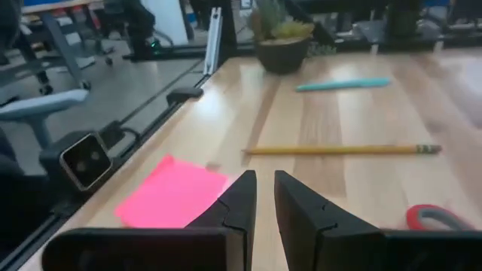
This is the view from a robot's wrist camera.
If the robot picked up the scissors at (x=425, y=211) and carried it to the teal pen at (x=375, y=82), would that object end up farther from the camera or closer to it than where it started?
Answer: Farther
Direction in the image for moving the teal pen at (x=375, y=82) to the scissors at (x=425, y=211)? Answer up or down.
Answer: Down
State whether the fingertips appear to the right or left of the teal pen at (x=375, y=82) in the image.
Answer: Left
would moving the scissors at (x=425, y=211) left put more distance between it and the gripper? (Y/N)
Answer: N
